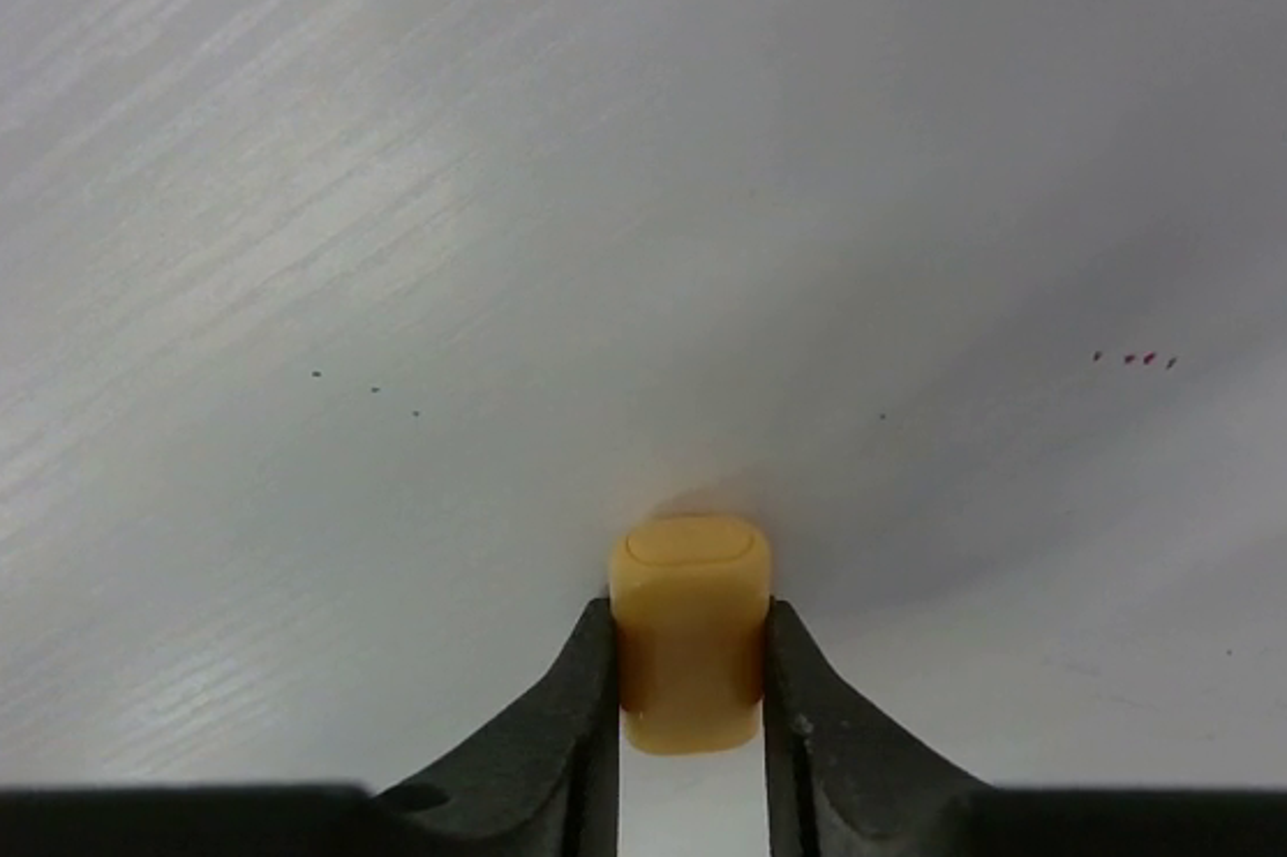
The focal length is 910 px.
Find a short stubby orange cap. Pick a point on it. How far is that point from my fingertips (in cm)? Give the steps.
Where the fingertips would meet: at (693, 627), depth ≈ 14.9 cm
Short stubby orange cap: at (692, 641), depth ≈ 13.1 cm
Forward = object depth - fingertip depth = 13.1 - 14.9 = -1.8 cm
Right of the fingertips ≈ 0.0 cm
Down from the fingertips ≈ -0.1 cm
Straight-line distance = √(forward² + right² + down²) = √((-1.8)² + 0.0² + (-0.1)²) = 1.8 cm
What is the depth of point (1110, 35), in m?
0.110
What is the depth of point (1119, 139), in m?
0.117
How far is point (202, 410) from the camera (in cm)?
12.4
